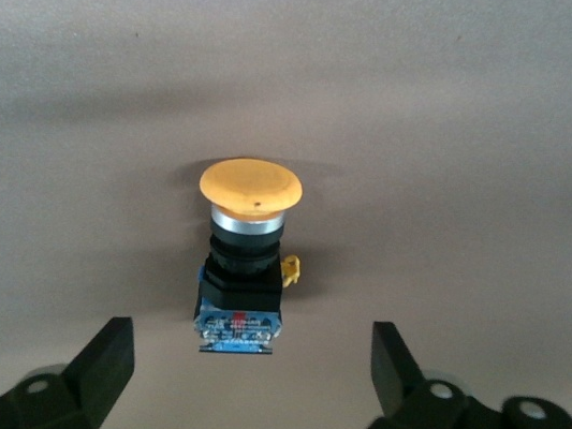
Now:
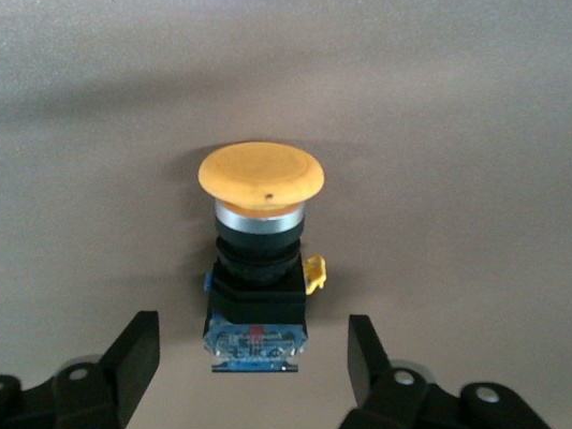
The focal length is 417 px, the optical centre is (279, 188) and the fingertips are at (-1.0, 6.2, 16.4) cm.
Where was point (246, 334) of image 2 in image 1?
[230, 319]
